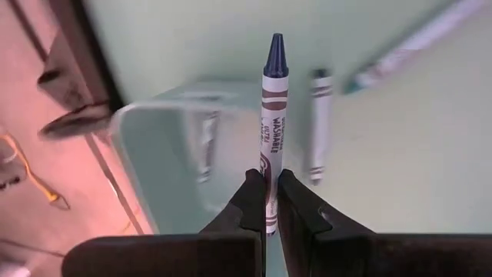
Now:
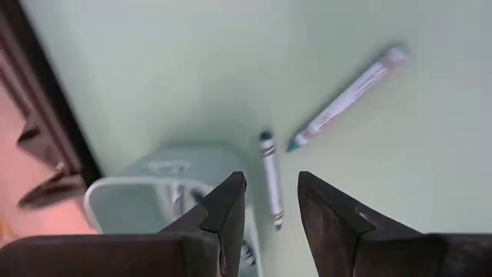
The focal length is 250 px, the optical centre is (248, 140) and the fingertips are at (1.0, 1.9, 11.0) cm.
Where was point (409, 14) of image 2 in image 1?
out of view
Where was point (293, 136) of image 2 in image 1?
[354, 75]
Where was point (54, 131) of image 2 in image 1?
[81, 61]
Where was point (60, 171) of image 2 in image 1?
[83, 103]
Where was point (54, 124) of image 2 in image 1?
[83, 52]
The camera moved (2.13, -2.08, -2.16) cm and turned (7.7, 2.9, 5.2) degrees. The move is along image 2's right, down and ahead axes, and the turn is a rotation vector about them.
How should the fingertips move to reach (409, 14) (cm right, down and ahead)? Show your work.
In image 1: out of view, so can't triangulate
Depth by eye ≈ 12.7 cm
Right of the camera ≈ 8.3 cm
Down from the camera ≈ -6.5 cm
From the fingertips = (right, down, depth) − fingertips = (8.3, -6.5, 12.7) − (1.0, 1.9, 11.0) = (7.3, -8.4, 1.7) cm
Between the fingers? no
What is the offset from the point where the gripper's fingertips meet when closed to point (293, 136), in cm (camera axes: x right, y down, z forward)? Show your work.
In image 1: (354, 75)
Lens distortion: small
With the camera's turn undone = (354, 75) rotated by (-7.7, -2.9, -5.2) degrees = (332, 102)
Shift in x = 332 − 293 = 39 px
Pixels from centre = 332 − 248 = 84 px
Depth = (focal length × move right − pixels from centre × move ahead) ÷ shift = (250 × 2.13 − 84 × (-2.16)) ÷ 39 = (532.5 − (-181.44)) ÷ 39 = 713.94 ÷ 39 = 18.3 cm
Right of the camera = (x − centre x) × depth ÷ focal length = (293 − 248) × 18.3 ÷ 250 = 3.3 cm
Down from the camera = (y − centre y) × depth ÷ focal length = (136 − 140) × 18.3 ÷ 250 = -0.3 cm
From the fingertips = (right, down, depth) − fingertips = (3.3, -0.3, 18.3) − (1.0, 1.9, 11.0) = (2.3, -2.2, 7.3) cm
Between the fingers? no
